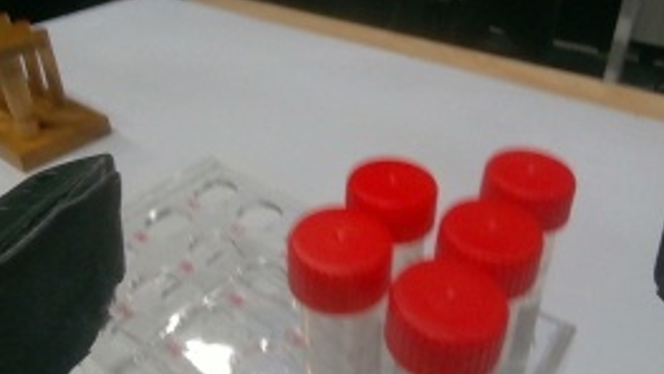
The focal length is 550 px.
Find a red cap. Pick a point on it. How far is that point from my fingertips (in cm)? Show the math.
Where the fingertips would meet: pixel (375, 178), depth ≈ 11.2 cm
Red cap: pixel (445, 319), depth ≈ 9.1 cm
Ahead = object depth − fingertip depth = 9.1 − 11.2 = -2.1 cm
Right of the fingertips ≈ 1.0 cm
Down from the fingertips ≈ 2.2 cm
Distance = √(ahead² + right² + down²) = √((-2.1)² + 1.0² + 2.2²) = 3.2 cm
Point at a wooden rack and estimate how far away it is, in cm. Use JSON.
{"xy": [3, 77], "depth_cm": 34.1}
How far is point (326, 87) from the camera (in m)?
0.469
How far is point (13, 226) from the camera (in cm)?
6.8
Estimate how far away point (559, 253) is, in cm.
28.7
